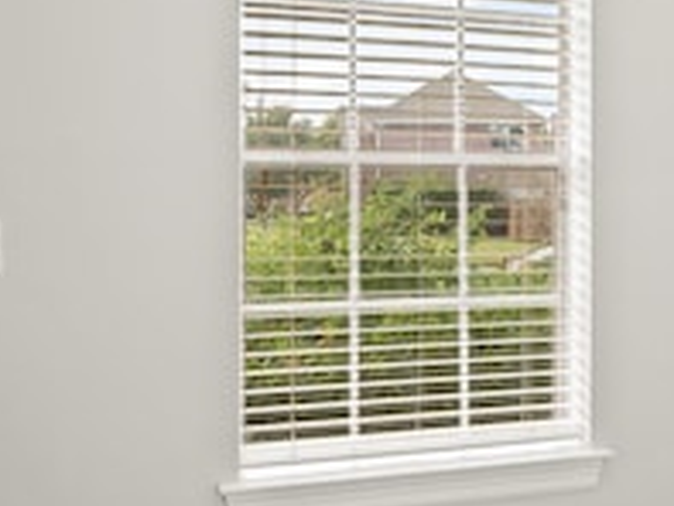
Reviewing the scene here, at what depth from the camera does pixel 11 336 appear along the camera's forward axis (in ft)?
6.55

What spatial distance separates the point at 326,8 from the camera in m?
2.18

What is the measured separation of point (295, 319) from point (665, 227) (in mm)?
998

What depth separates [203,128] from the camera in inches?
81.2

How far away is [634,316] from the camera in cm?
234

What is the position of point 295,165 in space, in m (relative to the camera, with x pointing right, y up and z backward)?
(-0.09, 0.21, -2.20)

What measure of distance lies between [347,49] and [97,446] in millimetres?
1074

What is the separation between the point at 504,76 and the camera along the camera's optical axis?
231 centimetres

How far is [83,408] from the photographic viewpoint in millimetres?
2035

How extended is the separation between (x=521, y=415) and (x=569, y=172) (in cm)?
65

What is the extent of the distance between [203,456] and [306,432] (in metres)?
0.27

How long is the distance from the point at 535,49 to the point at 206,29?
33.9 inches

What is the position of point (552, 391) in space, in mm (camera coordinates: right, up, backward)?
(574, -363, -2376)

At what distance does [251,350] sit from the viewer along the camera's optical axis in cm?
221

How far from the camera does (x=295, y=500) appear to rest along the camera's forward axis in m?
2.13

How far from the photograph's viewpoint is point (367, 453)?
7.46 ft

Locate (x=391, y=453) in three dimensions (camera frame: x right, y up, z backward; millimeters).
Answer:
(144, -495, -2287)

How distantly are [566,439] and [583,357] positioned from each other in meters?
0.22
